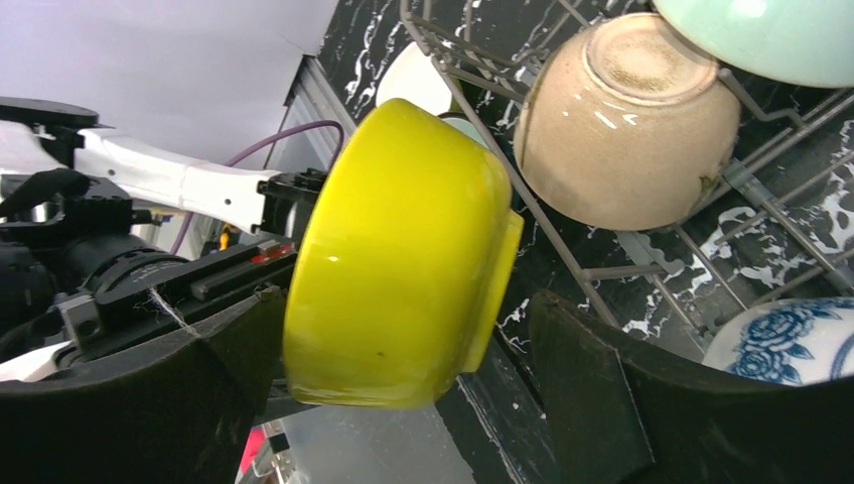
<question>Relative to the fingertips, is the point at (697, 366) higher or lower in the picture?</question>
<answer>In the picture, the point at (697, 366) appears lower than the fingertips.</answer>
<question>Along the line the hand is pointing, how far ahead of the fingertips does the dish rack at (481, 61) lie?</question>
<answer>Estimated 9.4 inches.</answer>
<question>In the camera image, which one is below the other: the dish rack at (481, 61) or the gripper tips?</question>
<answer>The gripper tips appear below the dish rack at (481, 61) in the camera image.</answer>
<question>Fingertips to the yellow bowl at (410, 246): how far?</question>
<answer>Close to 1.6 inches.</answer>
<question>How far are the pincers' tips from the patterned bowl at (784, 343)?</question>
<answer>5.6 inches away.</answer>
